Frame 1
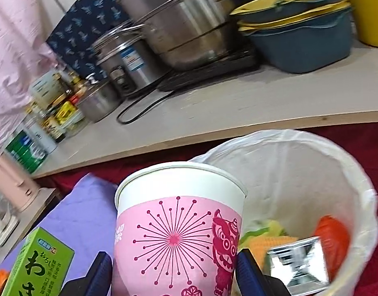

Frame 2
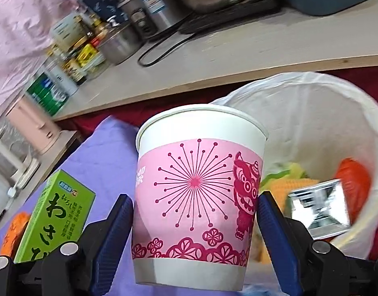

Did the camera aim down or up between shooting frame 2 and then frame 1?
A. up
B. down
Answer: A
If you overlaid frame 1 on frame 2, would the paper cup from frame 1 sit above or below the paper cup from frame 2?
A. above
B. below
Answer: B
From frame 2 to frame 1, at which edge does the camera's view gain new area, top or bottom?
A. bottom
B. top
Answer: B
